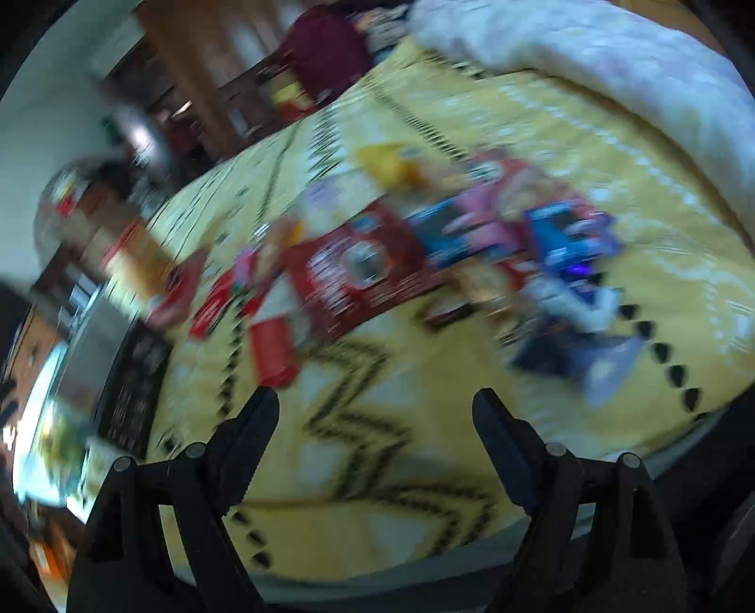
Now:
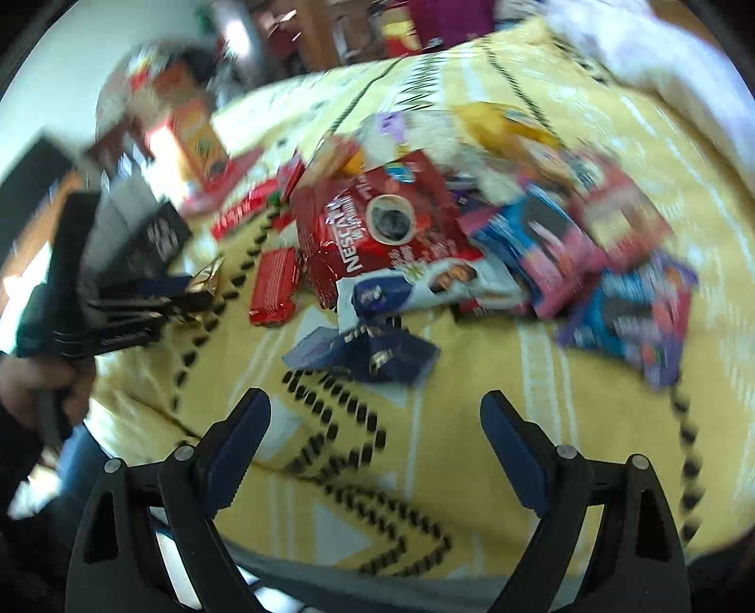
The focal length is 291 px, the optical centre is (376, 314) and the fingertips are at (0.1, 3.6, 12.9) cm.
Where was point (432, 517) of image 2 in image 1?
[470, 483]
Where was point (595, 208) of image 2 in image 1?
[499, 198]
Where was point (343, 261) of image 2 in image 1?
[332, 311]
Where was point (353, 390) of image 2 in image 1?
[370, 410]
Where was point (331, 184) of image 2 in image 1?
[302, 249]
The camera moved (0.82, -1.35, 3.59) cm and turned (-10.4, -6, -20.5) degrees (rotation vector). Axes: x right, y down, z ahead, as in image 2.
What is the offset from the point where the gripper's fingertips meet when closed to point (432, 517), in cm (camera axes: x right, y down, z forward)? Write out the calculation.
Match in image 1: (470, 483)
Lens distortion: too large to triangulate
Depth ≈ 11.0 cm
Right of the camera ≈ 2.6 cm
Down from the camera ≈ 9.5 cm
Offset = (right, down, depth) - fingertips = (2.6, 9.5, 11.0) - (0.1, 3.6, 12.9) = (2.5, 5.9, -1.9) cm
Between the fingers? no
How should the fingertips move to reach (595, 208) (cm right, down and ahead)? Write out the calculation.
Match in image 1: (499, 198)
Lens distortion: too large to triangulate
Depth ≈ 13.0 cm
Right of the camera ≈ 13.3 cm
Down from the camera ≈ -6.5 cm
Offset = (right, down, depth) - fingertips = (13.3, -6.5, 13.0) - (0.1, 3.6, 12.9) = (13.2, -10.1, 0.1) cm
Between the fingers? no
